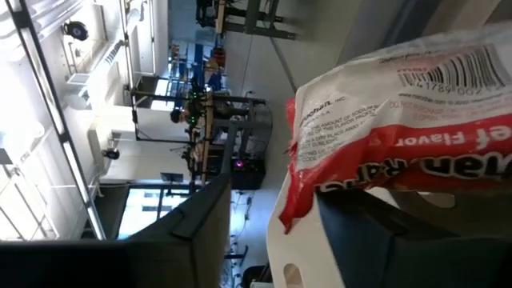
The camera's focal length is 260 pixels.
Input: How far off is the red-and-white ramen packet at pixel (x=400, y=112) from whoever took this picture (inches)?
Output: 3.1
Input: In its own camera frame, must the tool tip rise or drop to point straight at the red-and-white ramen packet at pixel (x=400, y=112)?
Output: up
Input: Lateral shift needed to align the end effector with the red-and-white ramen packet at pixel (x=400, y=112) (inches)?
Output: right 1.3
